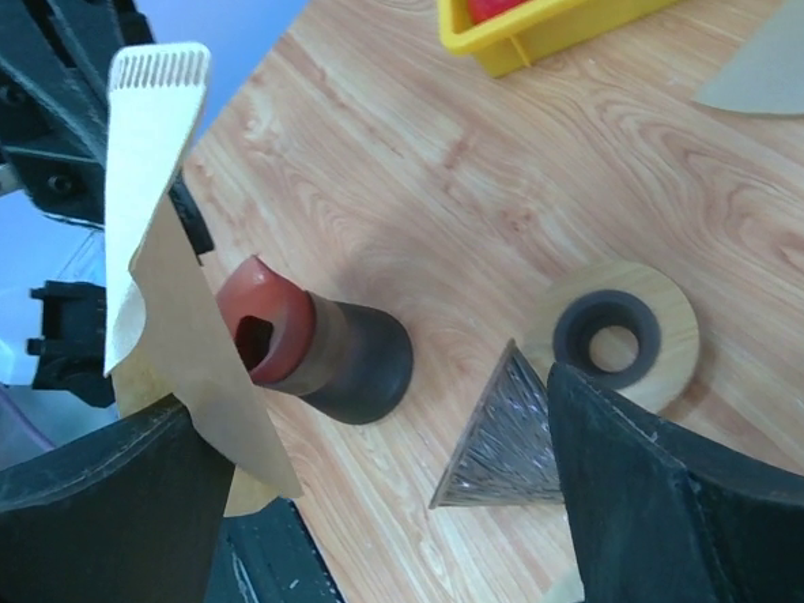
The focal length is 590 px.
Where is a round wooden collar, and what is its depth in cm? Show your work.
Location: (616, 293)
Edges: (535, 307), (698, 352)
Size in pixels = sqrt((698 - 535)^2 + (352 - 307)^2) = 169 px
Physical size ≈ 9.5 cm
Distance = focal length * physical size / size in pixels = 590 * 9.5 / 169 = 33.2 cm
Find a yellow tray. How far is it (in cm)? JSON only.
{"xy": [565, 17], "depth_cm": 40.9}
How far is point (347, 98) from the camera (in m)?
0.568
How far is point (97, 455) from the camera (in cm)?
8.8
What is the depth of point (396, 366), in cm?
42.1
